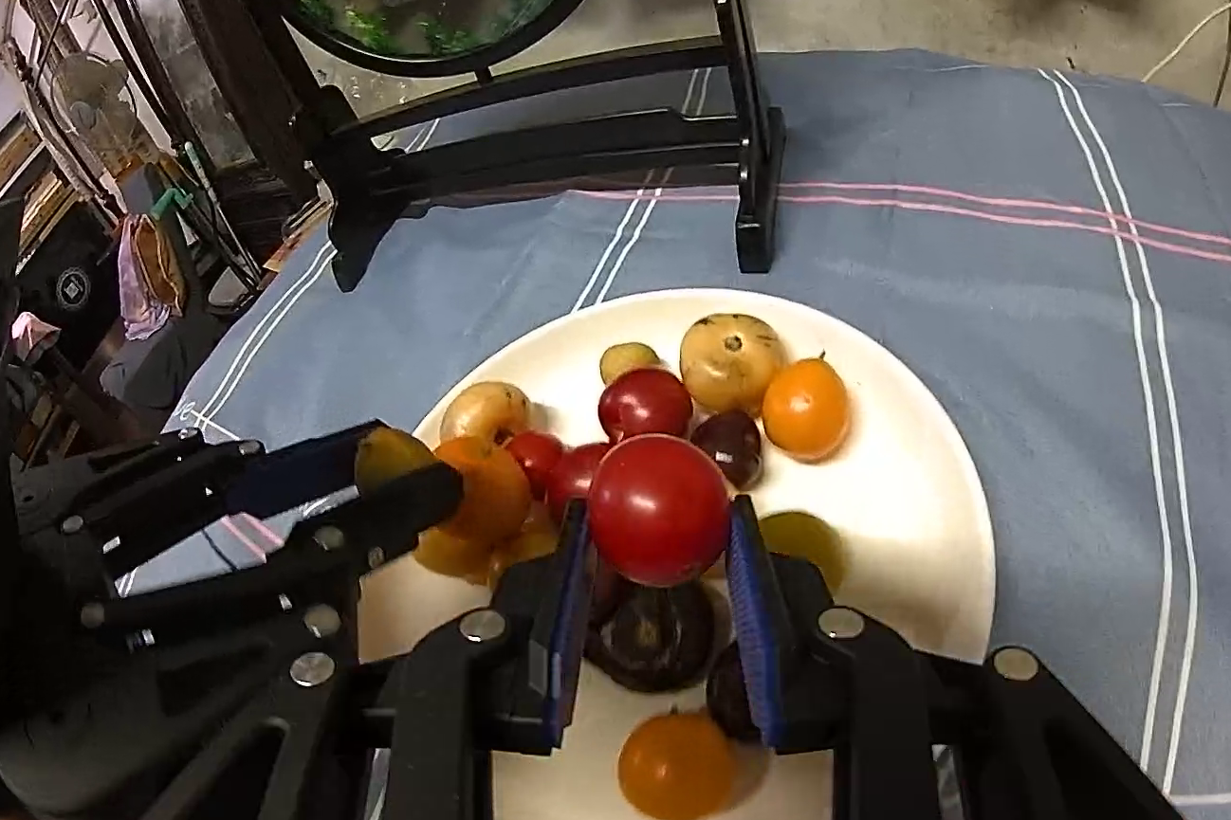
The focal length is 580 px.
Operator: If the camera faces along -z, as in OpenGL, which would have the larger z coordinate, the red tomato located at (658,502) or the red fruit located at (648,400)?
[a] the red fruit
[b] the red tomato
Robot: [b]
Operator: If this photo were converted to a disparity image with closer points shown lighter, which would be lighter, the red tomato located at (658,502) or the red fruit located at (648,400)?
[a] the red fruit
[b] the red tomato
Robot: [b]
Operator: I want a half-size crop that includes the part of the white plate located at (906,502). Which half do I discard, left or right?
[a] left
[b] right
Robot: [a]
